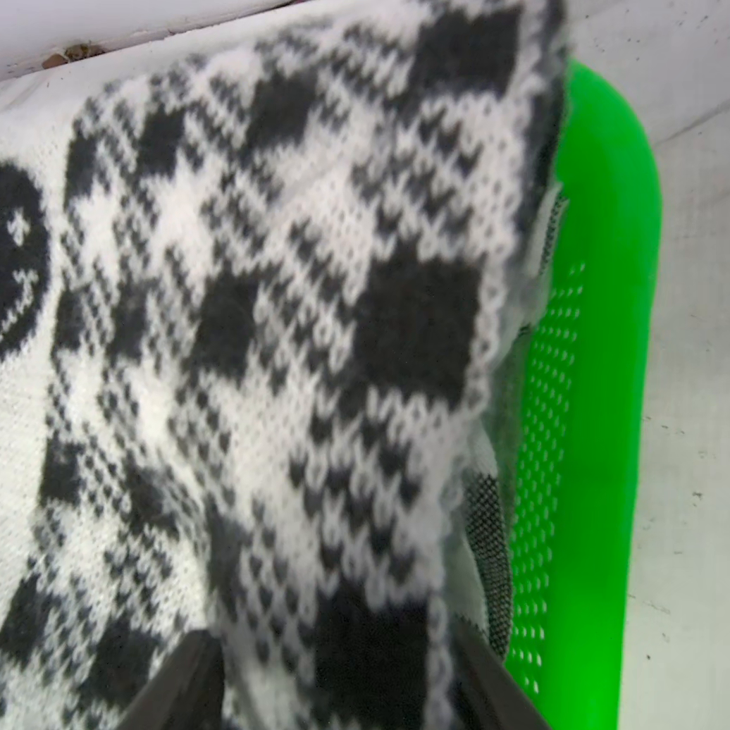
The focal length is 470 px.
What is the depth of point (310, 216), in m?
0.087
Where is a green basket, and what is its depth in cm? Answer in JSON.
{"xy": [588, 346], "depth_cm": 14.0}
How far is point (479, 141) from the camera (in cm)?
7.3
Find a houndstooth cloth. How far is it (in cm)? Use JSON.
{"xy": [146, 308], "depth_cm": 11.6}
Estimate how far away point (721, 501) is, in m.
0.195
